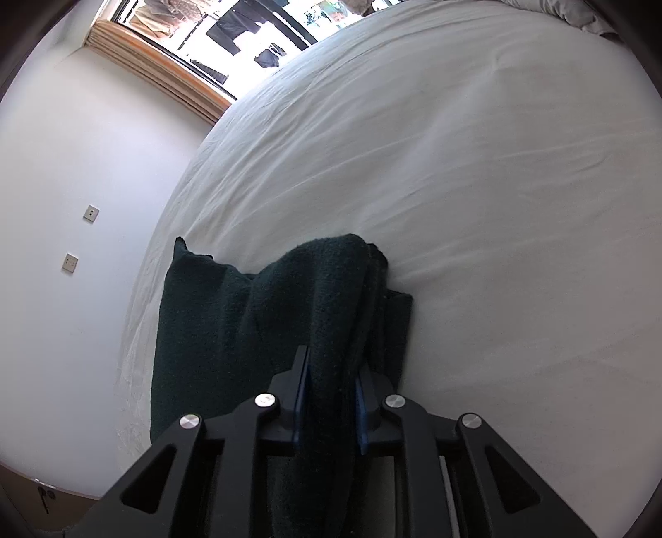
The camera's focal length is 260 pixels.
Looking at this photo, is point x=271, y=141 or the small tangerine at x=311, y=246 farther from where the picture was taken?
can't see any small tangerine
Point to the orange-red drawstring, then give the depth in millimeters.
not in the image
camera to point x=281, y=244 distance pls
217 millimetres
How far back from the lens is point x=291, y=337?
143 millimetres
How much distance lies between point x=372, y=402 and the white bed sheet at x=476, y=187, point to point?
133 millimetres
